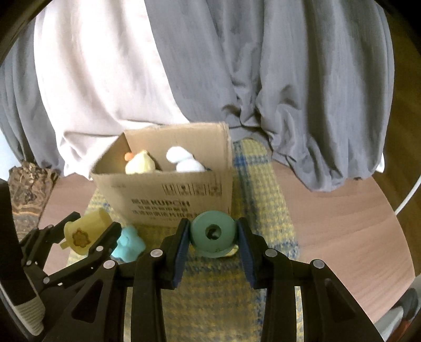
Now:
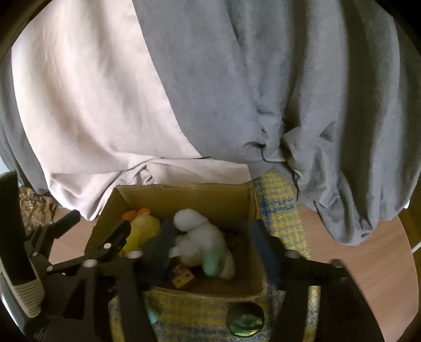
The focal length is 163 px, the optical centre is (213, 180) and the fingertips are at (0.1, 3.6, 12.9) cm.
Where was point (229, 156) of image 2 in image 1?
[212, 120]
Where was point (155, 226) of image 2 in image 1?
[150, 164]
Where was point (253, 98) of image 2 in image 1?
[228, 71]
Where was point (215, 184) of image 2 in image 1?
[198, 123]
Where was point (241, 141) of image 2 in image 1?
[220, 104]
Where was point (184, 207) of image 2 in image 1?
[174, 145]
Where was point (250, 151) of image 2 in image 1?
[229, 117]
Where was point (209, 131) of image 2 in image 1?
[196, 98]
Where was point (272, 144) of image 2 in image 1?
[246, 108]
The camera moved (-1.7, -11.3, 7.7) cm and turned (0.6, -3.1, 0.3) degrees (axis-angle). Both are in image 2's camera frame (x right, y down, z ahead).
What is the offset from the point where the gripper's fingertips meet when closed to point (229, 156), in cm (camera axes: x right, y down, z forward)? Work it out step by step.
Match in image 1: (212, 120)
Lens distortion: too large to triangulate
Depth by eye: about 37.7 cm
Right of the camera: about 3.8 cm
Down from the camera: about -5.7 cm
Offset = (right, down, depth) - fingertips = (3.8, -5.7, 37.7) - (0.1, 3.6, 12.9) = (3.7, -9.3, 24.8) cm
Between the fingers? no
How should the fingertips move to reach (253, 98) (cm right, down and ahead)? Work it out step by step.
Match in image 1: (228, 71)
Lens distortion: too large to triangulate
Depth by eye: about 24.3 cm
Right of the camera: about 6.7 cm
Down from the camera: about -13.8 cm
Offset = (right, down, depth) - fingertips = (6.7, -13.8, 24.3) - (0.1, 3.6, 12.9) = (6.6, -17.4, 11.4) cm
Between the fingers? no
